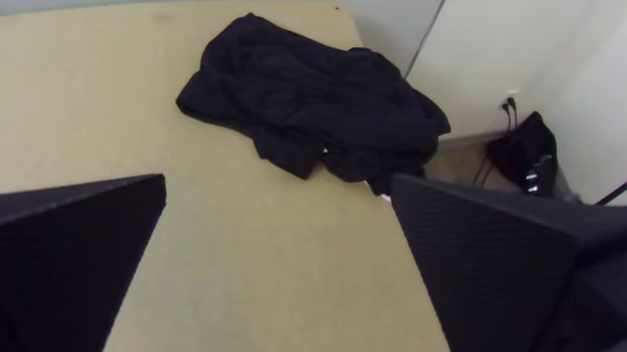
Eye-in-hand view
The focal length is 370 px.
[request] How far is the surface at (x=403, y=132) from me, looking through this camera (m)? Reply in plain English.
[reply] Along the camera's viewing axis, the surface at (x=403, y=132) is 0.401 metres out.
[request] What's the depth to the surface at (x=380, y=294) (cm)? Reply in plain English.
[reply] Seen from the camera, the surface at (x=380, y=294) lies at a depth of 38.7 centimetres.
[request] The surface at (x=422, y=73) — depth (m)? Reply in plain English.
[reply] The depth of the surface at (x=422, y=73) is 0.987 metres.
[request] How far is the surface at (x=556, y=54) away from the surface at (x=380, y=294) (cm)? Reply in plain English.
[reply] The straight-line distance between the surface at (x=556, y=54) and the surface at (x=380, y=294) is 118.4 centimetres.
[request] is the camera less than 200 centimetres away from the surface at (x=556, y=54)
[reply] yes
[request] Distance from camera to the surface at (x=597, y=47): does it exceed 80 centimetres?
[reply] yes
